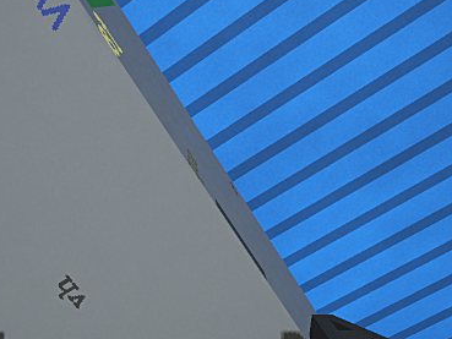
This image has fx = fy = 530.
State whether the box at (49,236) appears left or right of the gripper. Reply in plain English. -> For alignment with the box at (49,236), the direction of travel is left.
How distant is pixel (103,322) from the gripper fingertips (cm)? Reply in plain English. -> The distance from the fingertips to pixel (103,322) is 3.1 centimetres.
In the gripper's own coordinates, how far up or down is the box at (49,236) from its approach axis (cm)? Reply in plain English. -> In tool coordinates, the vertical delta from the gripper's pointing axis to the box at (49,236) is 1.1 centimetres up.
